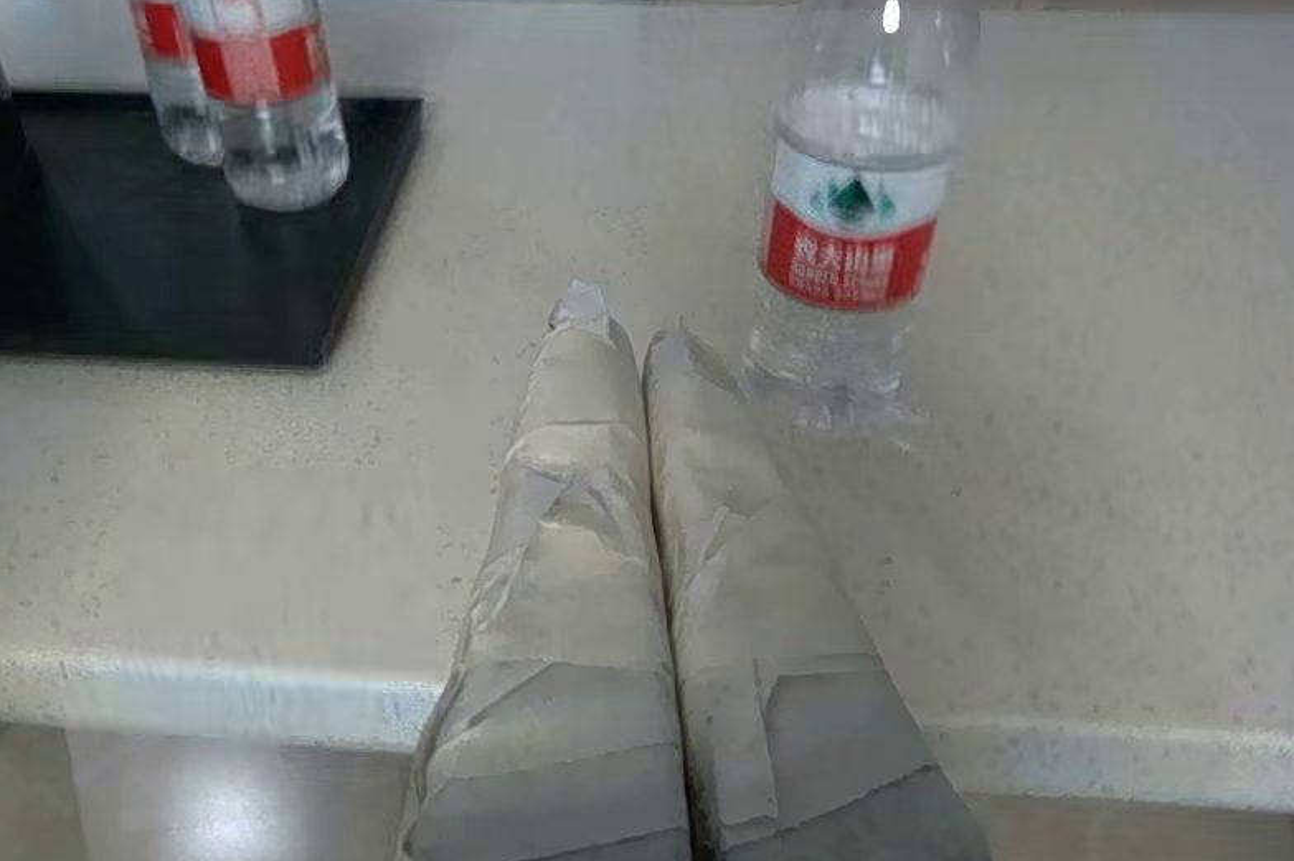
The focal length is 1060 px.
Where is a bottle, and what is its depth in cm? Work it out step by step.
Pixel: (890, 23)
Edges: (778, 114), (959, 144)
Size in pixels = √((959 - 778)² + (144 - 114)²) = 183 px
Real size ≈ 5.9 cm
Distance = focal length × real size / size in pixels = 1060 × 5.9 / 183 = 34.2 cm
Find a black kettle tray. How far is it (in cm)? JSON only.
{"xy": [149, 271], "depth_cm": 50.2}
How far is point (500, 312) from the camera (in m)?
0.48
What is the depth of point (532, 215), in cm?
53.9
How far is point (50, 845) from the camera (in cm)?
122.8
